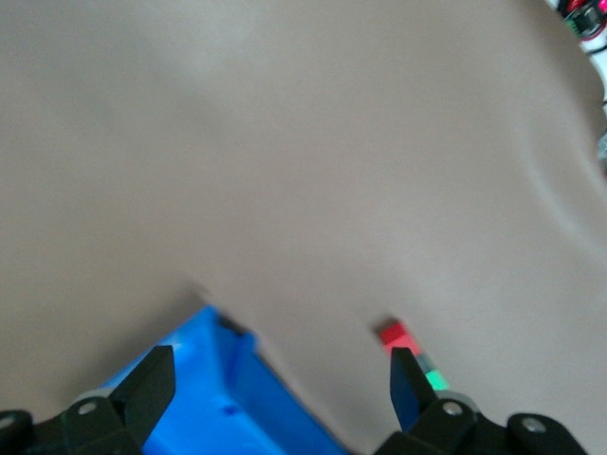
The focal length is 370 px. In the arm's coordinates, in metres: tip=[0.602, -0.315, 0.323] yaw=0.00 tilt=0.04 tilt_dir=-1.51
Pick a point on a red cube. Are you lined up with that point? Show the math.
Red cube: pixel (396, 335)
Going straight down, the gripper lands at: (297, 248)
Error right in the picture ≈ 0.129 m
Error up in the picture ≈ -0.121 m
Picture right, in the arm's axes = (cos(yaw), sin(yaw)) = (cos(0.00), sin(0.00)) = (1.000, 0.000)
Picture up, in the arm's axes = (-sin(yaw), cos(yaw)) = (0.000, 1.000)
Move = error right · picture right + error up · picture up = 0.129 · (1.000, 0.000) + (-0.121) · (0.000, 1.000) = (0.129, -0.121) m
New position = tip + move = (0.602, -0.315) + (0.129, -0.121) = (0.731, -0.436) m
Length of the move = √(0.129² + (-0.121)²) = 0.177 m
Lined up (within 0.02 m)? 0.177 ≥ 0.02, so no
